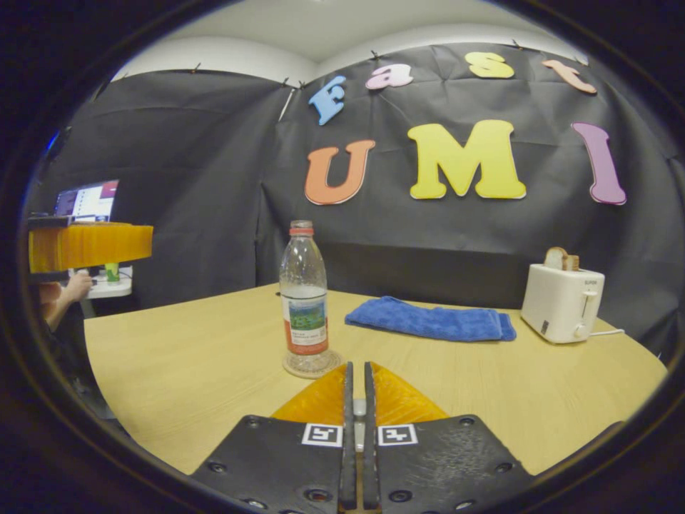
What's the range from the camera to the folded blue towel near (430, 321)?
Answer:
46.5 centimetres.
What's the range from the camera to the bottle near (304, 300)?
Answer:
28.8 centimetres.
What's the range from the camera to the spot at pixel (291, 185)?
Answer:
101.3 centimetres.
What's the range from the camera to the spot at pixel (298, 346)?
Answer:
29.6 centimetres.
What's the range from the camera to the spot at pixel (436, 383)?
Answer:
25.6 centimetres.
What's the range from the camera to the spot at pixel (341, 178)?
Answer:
89.5 centimetres.
